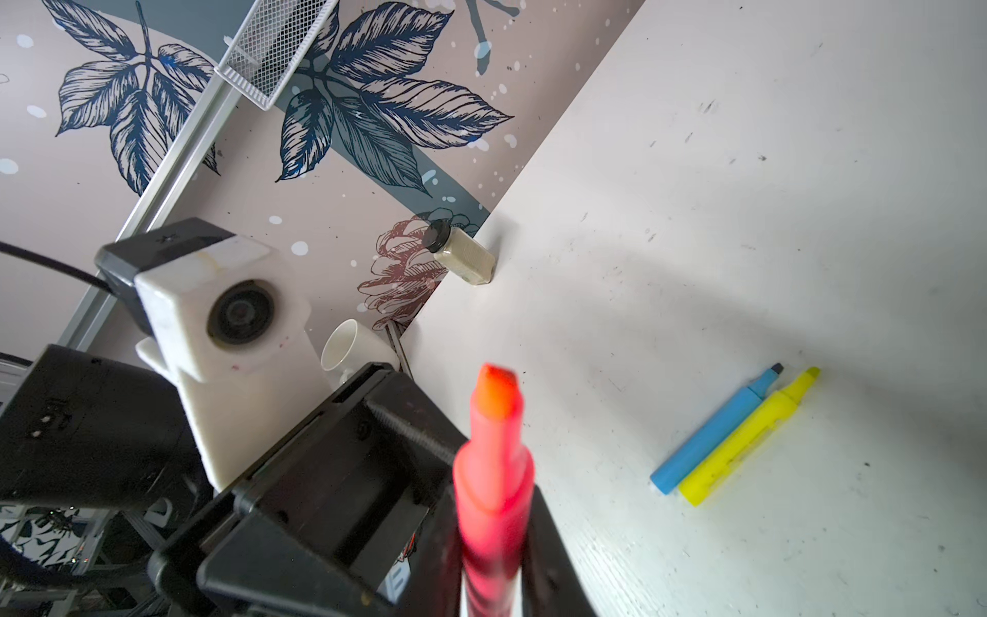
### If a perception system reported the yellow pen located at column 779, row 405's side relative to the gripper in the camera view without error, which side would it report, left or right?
right

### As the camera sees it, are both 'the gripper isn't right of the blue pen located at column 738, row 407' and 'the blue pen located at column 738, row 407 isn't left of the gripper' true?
yes

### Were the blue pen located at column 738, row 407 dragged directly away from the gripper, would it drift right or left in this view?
right

